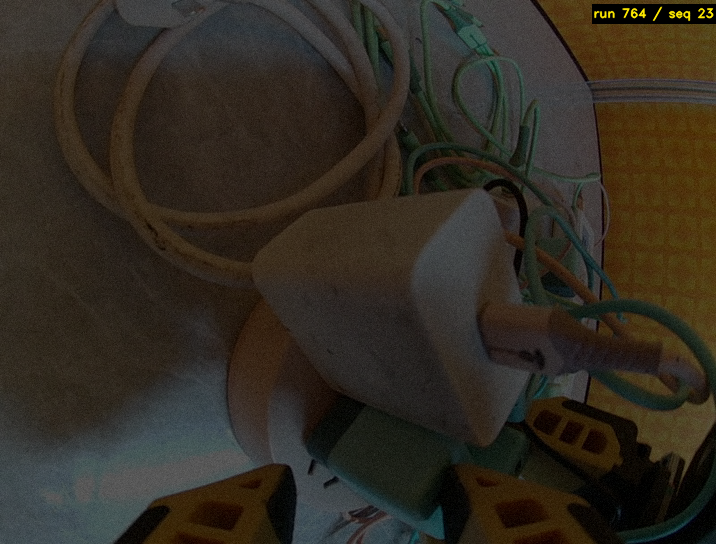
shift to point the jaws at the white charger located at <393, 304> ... Right: 0 cm, up: 5 cm
